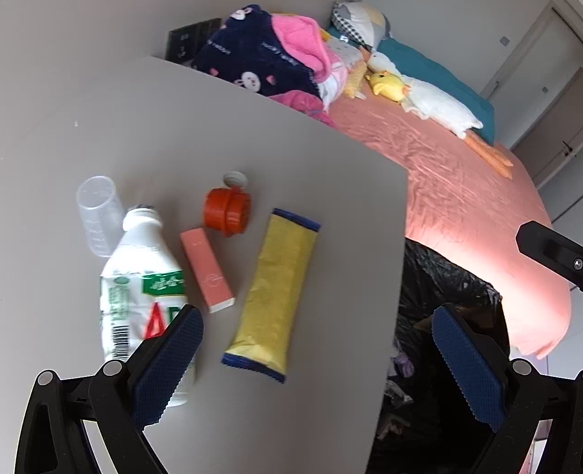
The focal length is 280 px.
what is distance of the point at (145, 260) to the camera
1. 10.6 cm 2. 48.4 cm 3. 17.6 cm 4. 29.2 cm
3
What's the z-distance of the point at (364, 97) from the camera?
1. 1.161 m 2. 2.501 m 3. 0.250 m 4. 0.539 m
1
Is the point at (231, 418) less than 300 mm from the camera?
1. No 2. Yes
2
